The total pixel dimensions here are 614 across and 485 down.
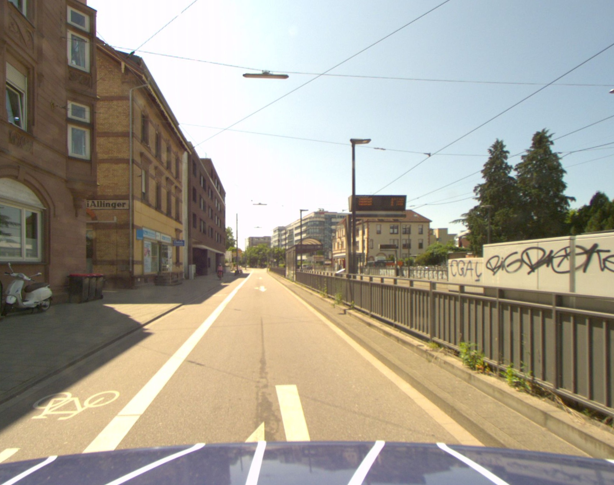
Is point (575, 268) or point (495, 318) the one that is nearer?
point (575, 268)

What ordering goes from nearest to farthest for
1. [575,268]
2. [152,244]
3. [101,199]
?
[575,268], [101,199], [152,244]

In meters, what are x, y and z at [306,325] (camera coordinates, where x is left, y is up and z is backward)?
(0.10, -2.18, -9.07)

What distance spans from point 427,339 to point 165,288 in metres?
19.0

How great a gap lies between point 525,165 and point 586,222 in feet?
28.7

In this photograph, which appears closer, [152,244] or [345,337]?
[345,337]

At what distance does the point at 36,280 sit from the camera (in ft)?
33.8

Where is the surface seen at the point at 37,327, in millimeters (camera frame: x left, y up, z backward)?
(6598, -2064, -7575)

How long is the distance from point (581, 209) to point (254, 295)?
39955mm

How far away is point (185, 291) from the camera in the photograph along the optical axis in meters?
19.6

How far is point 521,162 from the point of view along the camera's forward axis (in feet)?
152

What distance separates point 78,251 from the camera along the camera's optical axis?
12.6 metres

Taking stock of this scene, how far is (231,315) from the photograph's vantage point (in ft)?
35.5

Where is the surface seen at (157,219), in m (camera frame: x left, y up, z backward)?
(10.75, 1.65, -23.83)

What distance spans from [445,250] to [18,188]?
66.0 metres

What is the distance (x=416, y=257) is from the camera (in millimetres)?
77179

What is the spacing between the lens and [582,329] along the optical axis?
2970 millimetres

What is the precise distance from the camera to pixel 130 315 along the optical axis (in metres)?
10.3

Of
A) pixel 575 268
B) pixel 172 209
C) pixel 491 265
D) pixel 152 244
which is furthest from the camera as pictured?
pixel 172 209

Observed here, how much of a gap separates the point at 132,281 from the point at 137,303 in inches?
249

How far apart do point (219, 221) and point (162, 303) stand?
5032 cm

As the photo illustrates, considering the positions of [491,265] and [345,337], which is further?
[345,337]

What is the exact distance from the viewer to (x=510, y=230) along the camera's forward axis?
4245 centimetres
